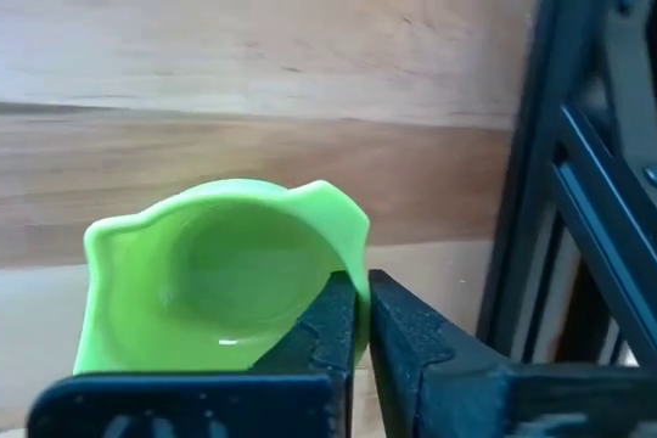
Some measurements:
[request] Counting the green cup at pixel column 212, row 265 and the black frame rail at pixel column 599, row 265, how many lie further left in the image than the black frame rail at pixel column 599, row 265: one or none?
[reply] One
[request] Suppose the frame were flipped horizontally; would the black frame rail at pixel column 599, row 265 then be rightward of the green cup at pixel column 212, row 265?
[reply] No
